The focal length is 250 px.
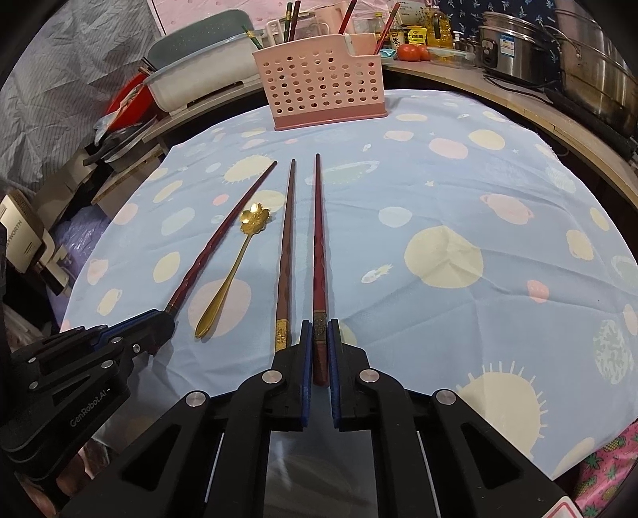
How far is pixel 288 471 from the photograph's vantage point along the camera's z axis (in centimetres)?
8.7

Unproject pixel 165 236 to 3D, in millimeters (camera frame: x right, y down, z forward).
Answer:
(-167, -34, 226)

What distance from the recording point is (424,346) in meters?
0.114

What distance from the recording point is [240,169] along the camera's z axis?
281 mm

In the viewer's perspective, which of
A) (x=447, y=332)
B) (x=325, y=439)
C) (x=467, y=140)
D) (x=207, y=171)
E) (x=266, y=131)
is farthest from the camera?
(x=266, y=131)

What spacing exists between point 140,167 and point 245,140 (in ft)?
1.813

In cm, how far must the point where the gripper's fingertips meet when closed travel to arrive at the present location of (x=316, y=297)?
2.4

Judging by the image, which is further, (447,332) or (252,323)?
(252,323)

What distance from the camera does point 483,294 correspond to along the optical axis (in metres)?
0.123

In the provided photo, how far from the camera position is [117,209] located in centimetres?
66.7

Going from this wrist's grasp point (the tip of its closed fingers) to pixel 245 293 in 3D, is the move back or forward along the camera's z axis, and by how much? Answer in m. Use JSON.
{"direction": "forward", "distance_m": 0.029}

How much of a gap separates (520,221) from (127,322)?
0.300 m

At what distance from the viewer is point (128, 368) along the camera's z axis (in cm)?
9.0

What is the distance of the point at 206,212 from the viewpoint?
23.5 cm

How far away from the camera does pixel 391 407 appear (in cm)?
6.3

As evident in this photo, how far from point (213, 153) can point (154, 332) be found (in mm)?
331

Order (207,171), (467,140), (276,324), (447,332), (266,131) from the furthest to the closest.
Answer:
(266,131) → (207,171) → (467,140) → (276,324) → (447,332)

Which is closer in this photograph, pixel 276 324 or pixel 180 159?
pixel 276 324

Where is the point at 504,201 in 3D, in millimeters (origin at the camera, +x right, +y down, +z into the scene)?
(161, -59, 168)

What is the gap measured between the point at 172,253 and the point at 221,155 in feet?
0.685

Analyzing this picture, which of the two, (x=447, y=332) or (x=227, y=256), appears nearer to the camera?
(x=447, y=332)

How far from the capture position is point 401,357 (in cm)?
11.4

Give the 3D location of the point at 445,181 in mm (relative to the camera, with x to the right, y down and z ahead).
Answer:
(113, -79, 196)

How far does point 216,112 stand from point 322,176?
594 mm

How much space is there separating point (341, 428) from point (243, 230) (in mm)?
171

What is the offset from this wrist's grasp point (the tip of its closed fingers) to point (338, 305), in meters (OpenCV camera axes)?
(0.009, -0.015, 0.011)

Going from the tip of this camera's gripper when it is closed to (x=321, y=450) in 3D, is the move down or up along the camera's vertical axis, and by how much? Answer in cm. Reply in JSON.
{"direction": "down", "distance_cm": 4.8}
